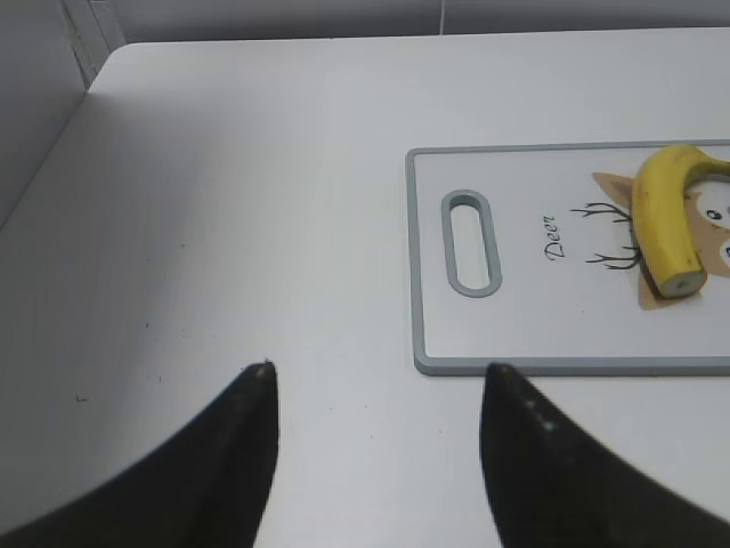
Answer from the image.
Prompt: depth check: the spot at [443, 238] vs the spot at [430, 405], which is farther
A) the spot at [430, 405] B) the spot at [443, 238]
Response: B) the spot at [443, 238]

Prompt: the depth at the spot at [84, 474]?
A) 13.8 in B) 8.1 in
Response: A) 13.8 in

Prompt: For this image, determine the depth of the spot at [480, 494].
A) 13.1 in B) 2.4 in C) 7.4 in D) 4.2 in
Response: A) 13.1 in

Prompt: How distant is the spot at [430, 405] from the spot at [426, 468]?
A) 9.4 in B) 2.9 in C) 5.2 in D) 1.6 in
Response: D) 1.6 in

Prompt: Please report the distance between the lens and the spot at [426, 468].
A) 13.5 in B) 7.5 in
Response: A) 13.5 in

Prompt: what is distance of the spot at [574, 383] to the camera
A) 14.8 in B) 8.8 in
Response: A) 14.8 in

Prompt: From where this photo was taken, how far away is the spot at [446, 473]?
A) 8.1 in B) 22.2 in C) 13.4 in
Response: C) 13.4 in

